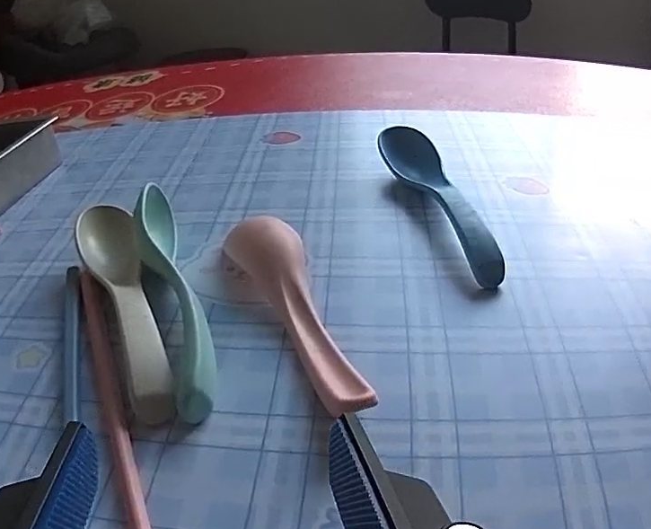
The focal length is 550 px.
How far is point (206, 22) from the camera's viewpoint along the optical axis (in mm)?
1251

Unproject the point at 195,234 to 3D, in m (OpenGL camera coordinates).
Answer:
(-0.071, 0.017, -0.299)

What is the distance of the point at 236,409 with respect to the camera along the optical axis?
196 mm

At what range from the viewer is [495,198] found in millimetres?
320

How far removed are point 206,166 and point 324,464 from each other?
252mm

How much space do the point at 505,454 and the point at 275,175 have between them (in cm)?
23.5

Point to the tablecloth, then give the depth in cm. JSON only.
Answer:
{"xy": [621, 208], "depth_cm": 30.9}

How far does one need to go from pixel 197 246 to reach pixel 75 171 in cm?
16.8

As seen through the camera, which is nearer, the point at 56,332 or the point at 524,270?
the point at 56,332

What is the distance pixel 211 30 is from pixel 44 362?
1226mm

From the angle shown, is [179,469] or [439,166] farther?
[439,166]

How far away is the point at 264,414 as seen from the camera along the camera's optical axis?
0.194 metres

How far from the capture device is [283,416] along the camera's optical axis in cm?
19.4

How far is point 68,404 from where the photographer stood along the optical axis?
0.627 ft

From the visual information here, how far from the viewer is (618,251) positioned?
10.69 inches

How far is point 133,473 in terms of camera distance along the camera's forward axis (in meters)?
0.167

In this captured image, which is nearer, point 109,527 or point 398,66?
point 109,527

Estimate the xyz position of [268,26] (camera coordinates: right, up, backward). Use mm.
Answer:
(-118, 577, -1257)
